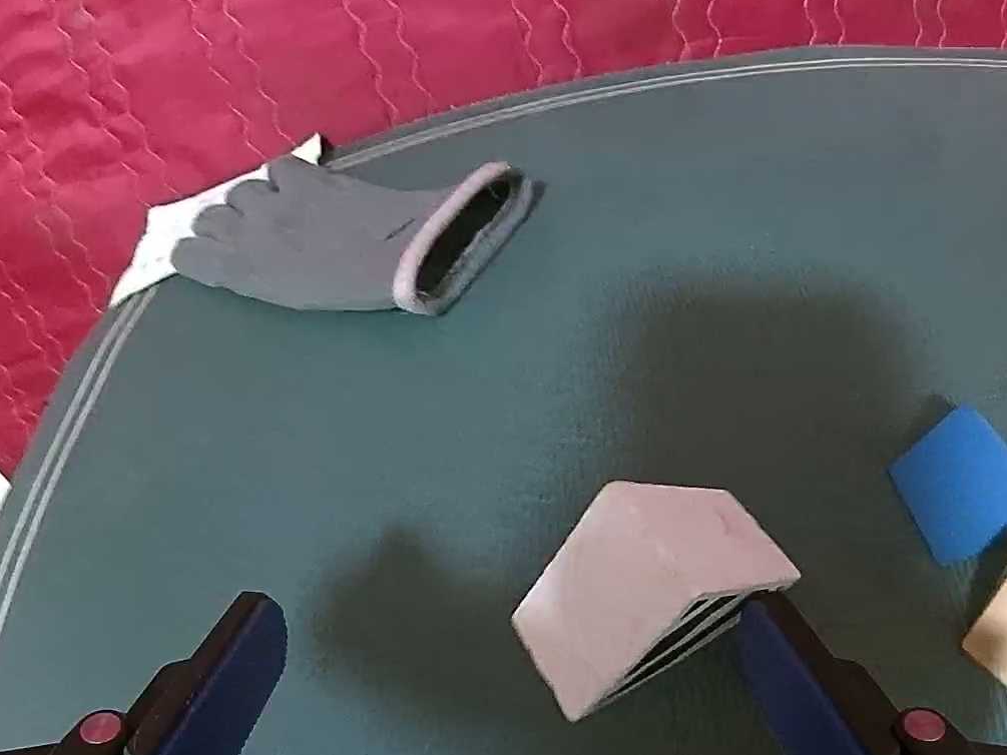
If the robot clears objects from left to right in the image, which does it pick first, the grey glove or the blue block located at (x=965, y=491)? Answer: the grey glove
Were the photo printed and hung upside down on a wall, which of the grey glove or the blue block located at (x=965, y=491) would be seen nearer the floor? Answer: the grey glove
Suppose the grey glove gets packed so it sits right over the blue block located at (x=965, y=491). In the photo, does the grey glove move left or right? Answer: right
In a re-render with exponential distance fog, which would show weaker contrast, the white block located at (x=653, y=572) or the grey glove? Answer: the grey glove
